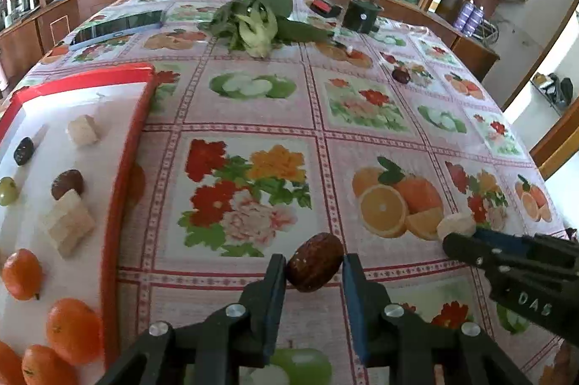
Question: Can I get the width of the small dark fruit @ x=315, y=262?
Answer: 2.1 cm

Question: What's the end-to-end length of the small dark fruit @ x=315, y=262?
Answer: 3.0 cm

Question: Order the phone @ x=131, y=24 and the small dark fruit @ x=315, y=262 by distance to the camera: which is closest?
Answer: The small dark fruit

